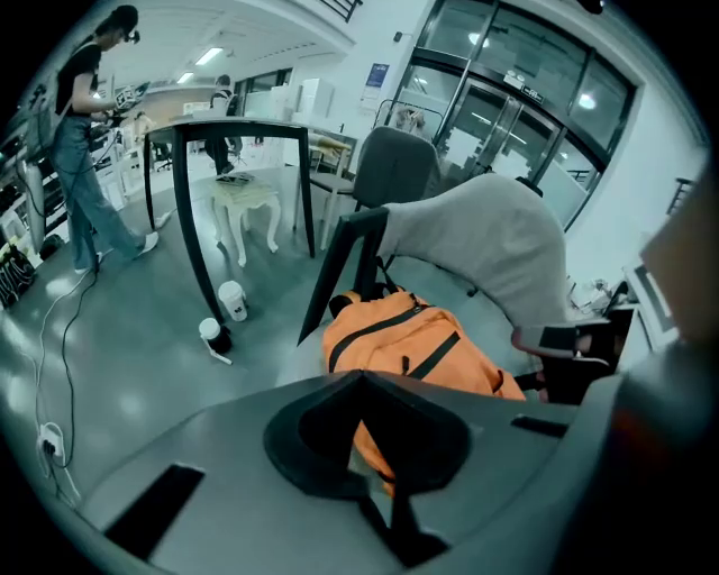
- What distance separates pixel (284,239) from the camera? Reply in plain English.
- That's 44.3 inches.
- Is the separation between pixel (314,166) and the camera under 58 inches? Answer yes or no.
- no
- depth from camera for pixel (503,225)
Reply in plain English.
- I'd say 11.9 inches.
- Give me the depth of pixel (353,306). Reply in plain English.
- Depth: 9.6 inches.
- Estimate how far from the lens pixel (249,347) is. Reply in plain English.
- The camera is 23.6 inches from pixel (249,347).
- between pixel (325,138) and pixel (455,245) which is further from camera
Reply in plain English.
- Pixel (325,138) lies farther out.
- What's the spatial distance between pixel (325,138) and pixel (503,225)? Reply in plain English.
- My estimate is 34.3 inches.
